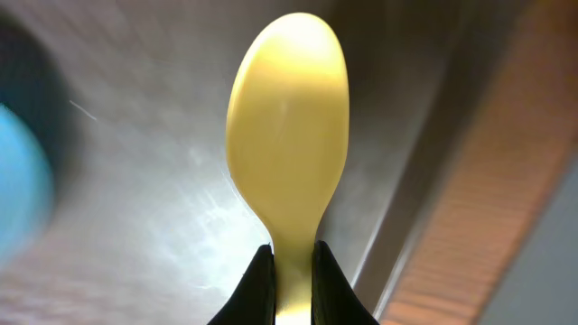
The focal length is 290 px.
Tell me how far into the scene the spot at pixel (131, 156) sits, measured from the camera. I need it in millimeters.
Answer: 161 millimeters
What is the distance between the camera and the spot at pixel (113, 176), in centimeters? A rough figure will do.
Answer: 16 centimeters
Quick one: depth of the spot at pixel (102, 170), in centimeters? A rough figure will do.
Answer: 16 centimeters
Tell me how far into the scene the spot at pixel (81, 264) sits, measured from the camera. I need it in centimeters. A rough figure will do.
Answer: 18 centimeters
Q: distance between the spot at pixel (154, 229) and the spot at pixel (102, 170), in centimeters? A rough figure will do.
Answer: 4 centimeters
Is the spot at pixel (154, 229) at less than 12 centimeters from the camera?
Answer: No
